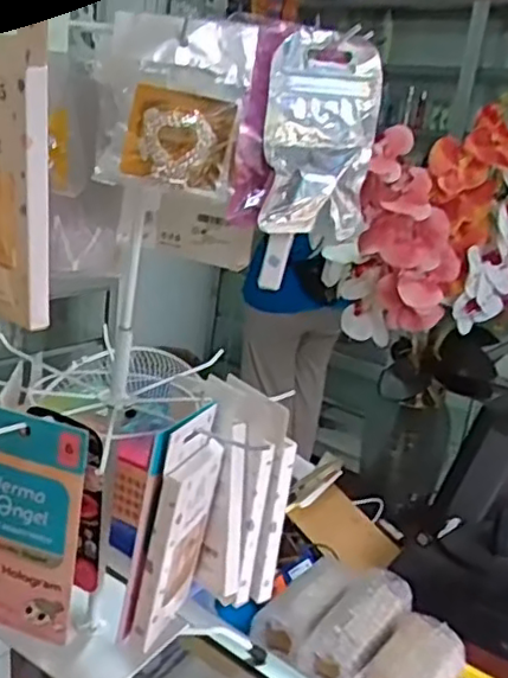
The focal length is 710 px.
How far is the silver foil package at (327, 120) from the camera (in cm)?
35.1
